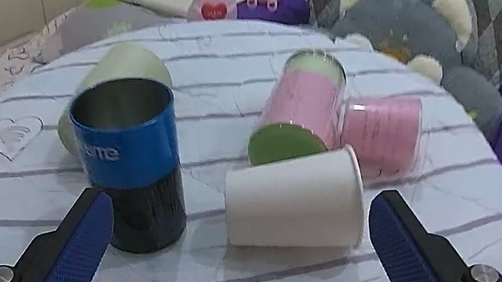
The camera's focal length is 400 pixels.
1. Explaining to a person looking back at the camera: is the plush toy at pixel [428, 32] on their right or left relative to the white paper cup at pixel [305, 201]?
Left.
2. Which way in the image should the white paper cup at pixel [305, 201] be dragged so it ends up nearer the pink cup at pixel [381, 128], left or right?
Right.
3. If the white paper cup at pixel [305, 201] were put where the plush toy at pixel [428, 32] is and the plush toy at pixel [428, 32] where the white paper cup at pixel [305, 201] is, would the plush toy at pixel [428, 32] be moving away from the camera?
No.
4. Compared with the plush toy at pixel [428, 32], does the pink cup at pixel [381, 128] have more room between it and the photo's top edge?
Yes.
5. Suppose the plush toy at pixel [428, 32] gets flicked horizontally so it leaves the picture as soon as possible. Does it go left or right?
Right.
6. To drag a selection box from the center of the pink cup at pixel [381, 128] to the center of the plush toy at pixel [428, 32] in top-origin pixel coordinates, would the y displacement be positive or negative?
Negative.
